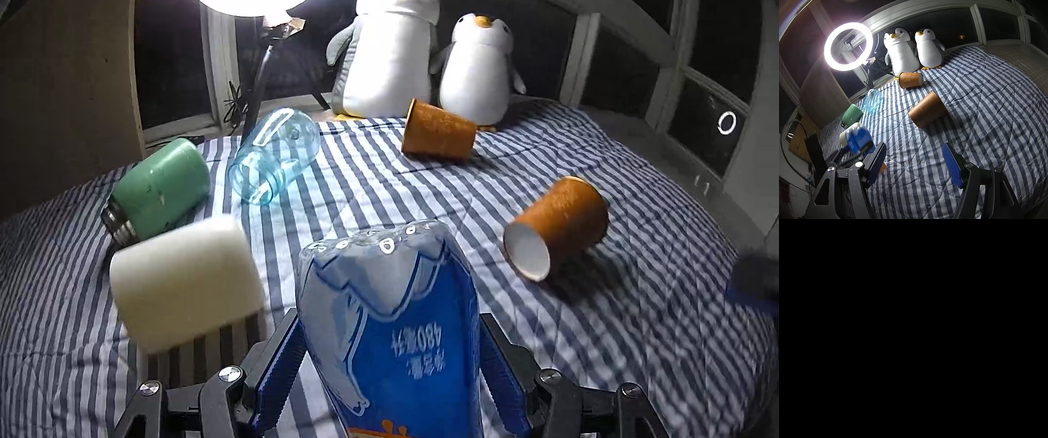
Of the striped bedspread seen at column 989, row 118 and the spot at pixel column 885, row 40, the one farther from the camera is the spot at pixel column 885, row 40.
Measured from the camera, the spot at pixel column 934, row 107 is 244mm away.
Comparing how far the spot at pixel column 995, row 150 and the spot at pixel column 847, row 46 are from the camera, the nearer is the spot at pixel column 995, row 150.
